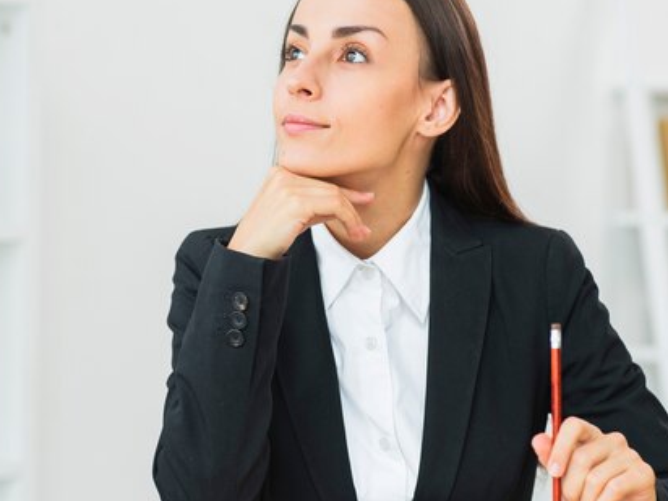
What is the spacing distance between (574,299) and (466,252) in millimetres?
150

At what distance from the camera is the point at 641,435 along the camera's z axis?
177 centimetres

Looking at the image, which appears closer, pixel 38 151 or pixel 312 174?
pixel 312 174

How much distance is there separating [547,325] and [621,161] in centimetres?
201

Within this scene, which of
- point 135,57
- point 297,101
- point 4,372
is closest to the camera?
point 297,101

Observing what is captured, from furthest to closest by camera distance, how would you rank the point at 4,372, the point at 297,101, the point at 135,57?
the point at 135,57
the point at 4,372
the point at 297,101

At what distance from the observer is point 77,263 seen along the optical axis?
10.2 feet

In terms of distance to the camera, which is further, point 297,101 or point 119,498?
point 119,498

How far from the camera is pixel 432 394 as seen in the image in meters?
1.79

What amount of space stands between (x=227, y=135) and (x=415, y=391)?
1528 millimetres

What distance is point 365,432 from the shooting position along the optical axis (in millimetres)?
1819

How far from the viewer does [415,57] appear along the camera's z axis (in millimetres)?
1916

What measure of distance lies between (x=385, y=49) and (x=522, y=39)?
1.87 meters

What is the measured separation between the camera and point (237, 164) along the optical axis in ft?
10.8

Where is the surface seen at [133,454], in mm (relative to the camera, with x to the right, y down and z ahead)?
(-422, 430, 3172)

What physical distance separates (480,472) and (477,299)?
0.73ft

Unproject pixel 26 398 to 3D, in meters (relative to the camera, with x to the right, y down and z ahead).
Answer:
(-0.54, 0.26, 2.66)

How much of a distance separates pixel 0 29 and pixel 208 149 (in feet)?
2.19

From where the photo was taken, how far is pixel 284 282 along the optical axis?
1664mm

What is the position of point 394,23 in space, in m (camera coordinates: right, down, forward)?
(0.08, -0.28, 1.89)

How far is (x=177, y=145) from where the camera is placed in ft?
10.6

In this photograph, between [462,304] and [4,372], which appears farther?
[4,372]

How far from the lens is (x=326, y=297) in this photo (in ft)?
6.13
